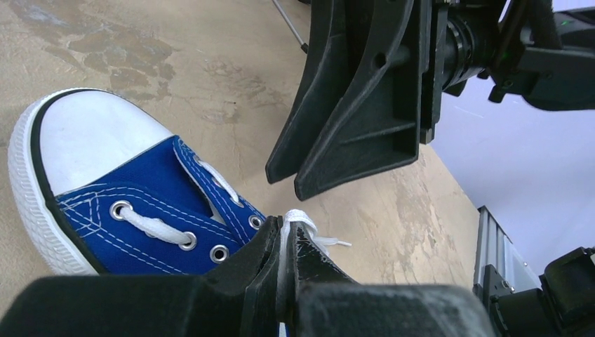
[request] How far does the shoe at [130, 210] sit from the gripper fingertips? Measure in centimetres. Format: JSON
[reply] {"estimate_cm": 7.4}
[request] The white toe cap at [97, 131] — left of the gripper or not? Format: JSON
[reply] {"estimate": true}
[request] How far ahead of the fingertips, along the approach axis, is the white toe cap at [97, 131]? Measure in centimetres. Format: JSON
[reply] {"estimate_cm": 3.4}
